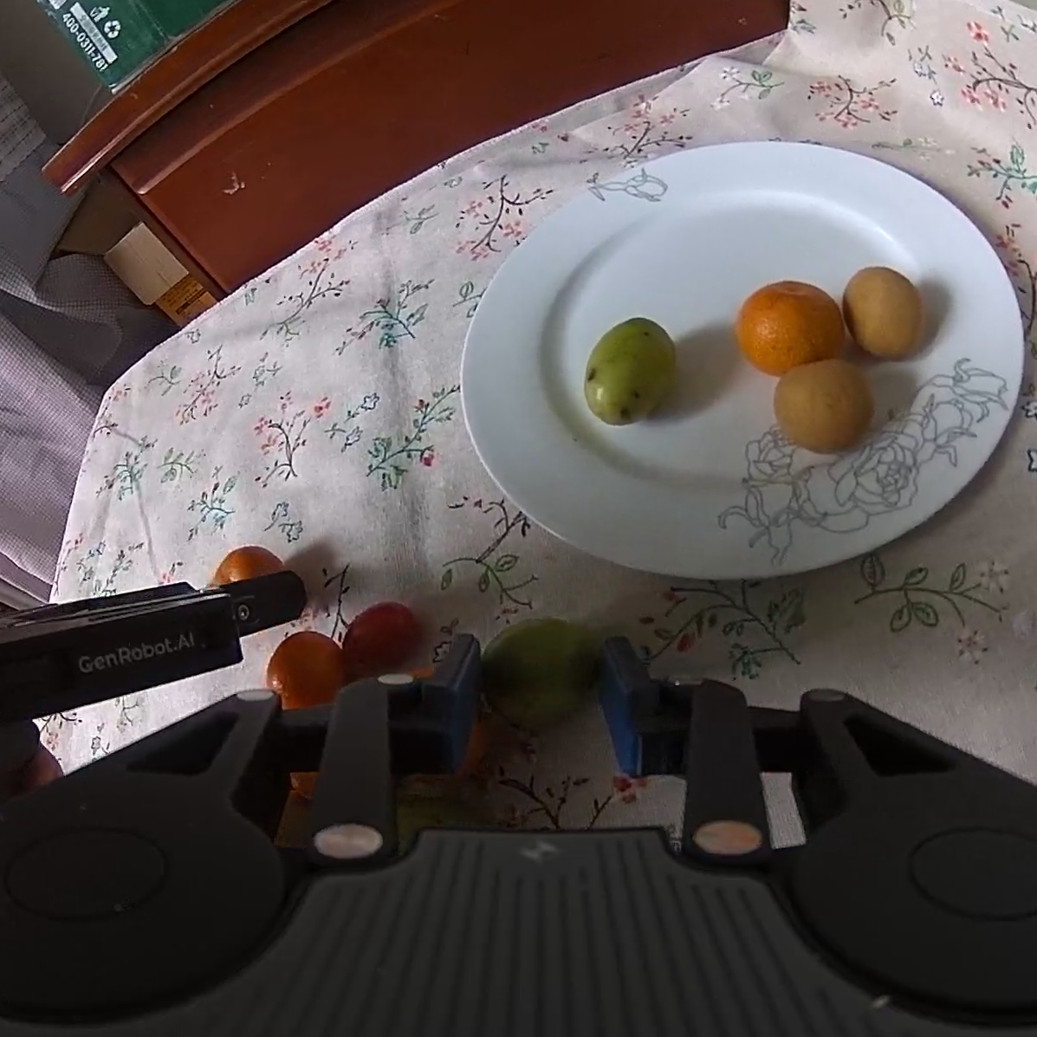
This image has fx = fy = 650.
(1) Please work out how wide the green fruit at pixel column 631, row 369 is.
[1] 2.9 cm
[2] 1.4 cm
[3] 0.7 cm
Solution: [1]
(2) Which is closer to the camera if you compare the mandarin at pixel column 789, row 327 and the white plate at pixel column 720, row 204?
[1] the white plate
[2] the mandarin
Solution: [2]
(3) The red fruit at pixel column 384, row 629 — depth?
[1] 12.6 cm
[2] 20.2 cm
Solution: [2]
